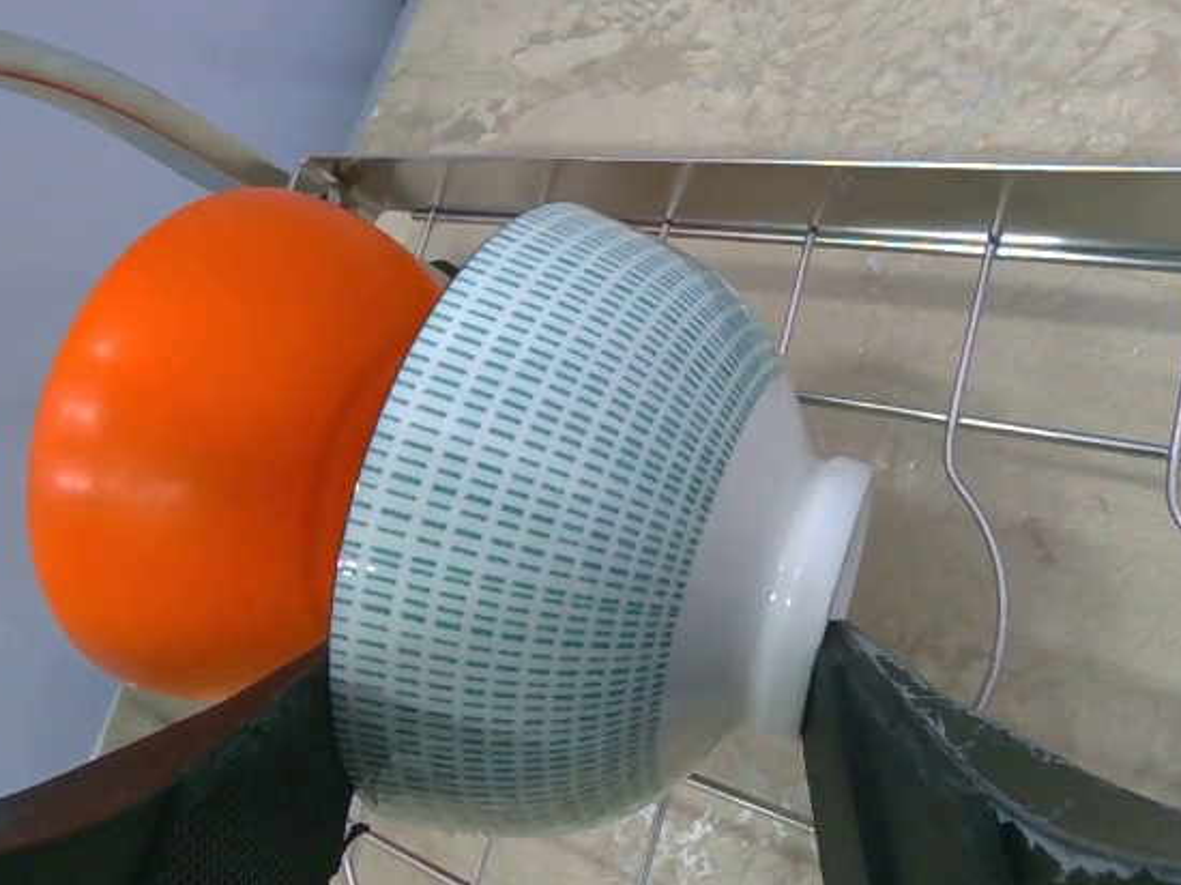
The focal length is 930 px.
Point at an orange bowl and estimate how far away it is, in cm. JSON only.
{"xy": [239, 338], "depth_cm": 15.3}
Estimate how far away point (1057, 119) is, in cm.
23.3
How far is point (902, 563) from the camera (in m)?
0.224
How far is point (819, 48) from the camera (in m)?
0.272
